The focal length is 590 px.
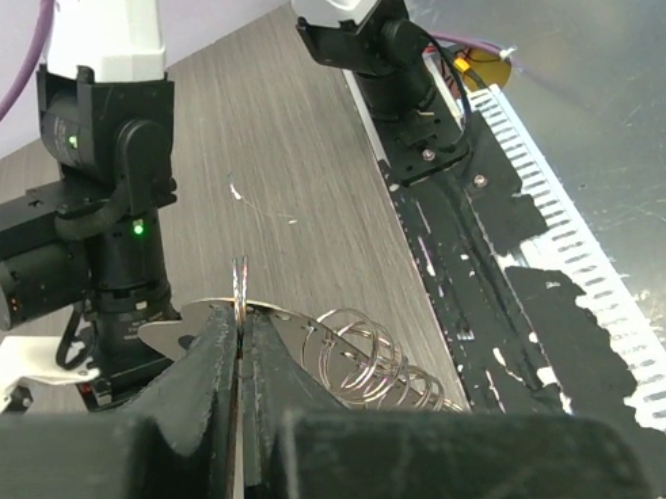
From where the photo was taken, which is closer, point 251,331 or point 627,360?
point 251,331

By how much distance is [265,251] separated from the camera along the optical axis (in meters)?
0.576

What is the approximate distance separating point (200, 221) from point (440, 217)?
25.7cm

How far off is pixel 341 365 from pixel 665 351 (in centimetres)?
21.9

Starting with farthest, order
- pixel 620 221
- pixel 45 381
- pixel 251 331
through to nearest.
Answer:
pixel 620 221 → pixel 45 381 → pixel 251 331

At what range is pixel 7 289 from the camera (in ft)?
0.972

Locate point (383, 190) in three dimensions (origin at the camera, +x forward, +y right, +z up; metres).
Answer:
(0.563, 0.044, 0.055)

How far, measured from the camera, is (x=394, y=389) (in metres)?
0.458

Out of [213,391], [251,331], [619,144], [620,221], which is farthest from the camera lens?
[619,144]

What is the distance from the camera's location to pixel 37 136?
85.3cm

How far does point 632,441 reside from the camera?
0.394 m

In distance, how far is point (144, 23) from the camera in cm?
31.1

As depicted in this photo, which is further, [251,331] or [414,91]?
[414,91]

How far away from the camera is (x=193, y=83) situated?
76.5cm

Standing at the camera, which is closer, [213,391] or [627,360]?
[213,391]

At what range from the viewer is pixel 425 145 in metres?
0.558

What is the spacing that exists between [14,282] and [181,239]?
327 millimetres

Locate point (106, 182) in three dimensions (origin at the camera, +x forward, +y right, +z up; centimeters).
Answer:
(32.6, -13.2, 3.9)

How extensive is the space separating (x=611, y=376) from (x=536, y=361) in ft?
0.151

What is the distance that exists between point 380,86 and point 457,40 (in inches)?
5.12

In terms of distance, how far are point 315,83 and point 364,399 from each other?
0.378m

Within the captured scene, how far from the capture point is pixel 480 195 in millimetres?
521

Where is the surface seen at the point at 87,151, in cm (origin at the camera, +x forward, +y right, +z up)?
(31.3, -13.8, 5.5)
